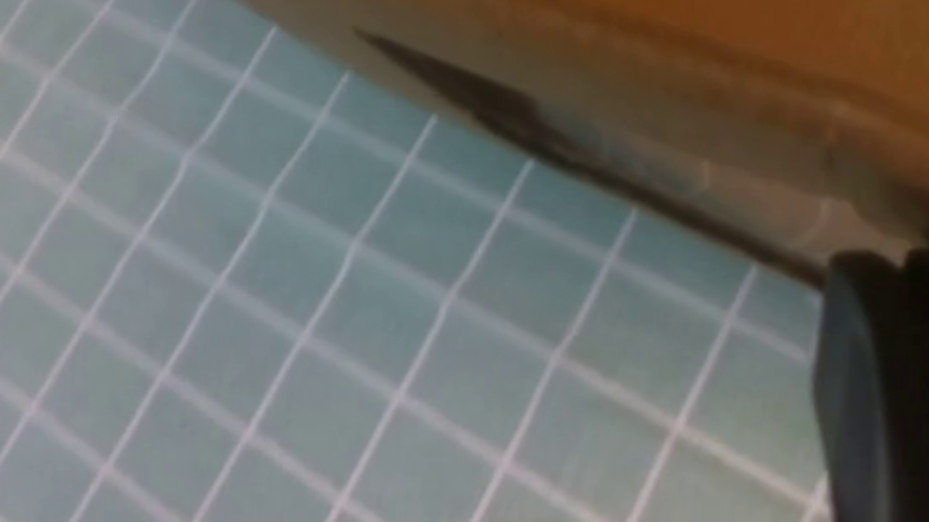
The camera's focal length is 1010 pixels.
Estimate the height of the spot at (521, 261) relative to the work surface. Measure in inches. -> Its height is 0.0 in.
